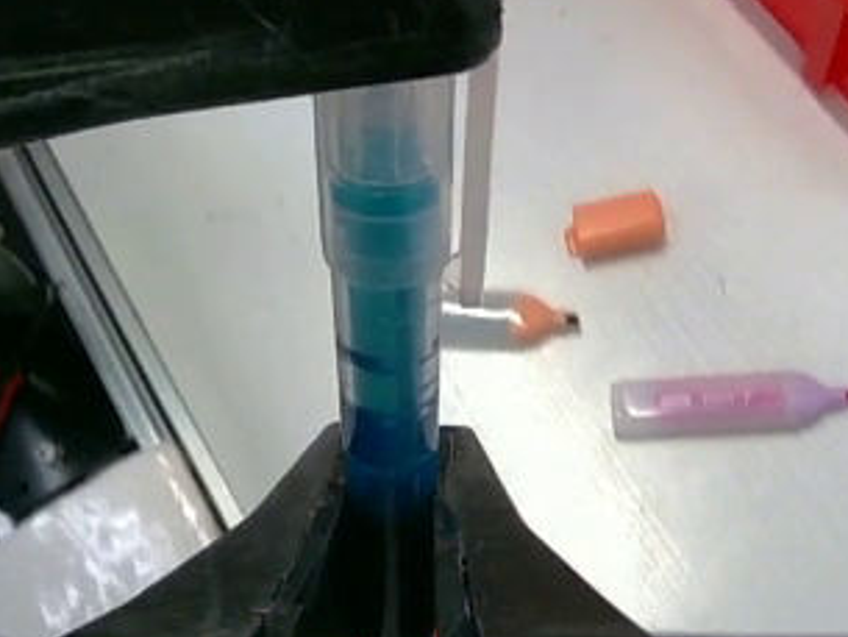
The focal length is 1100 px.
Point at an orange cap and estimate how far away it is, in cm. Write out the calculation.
Position in the image: (618, 226)
Edge pixels: (564, 237), (662, 217)
Apparent span = √((662 - 564)² + (237 - 217)²) = 100 px
Physical span ≈ 4.5 cm
Depth = focal length × physical span / apparent span = 1100 × 4.5 / 100 = 49.5 cm
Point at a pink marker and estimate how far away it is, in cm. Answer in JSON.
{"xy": [754, 401], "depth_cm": 46.0}
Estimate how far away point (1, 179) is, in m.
0.570
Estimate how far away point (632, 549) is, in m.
0.458
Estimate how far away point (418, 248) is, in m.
0.097
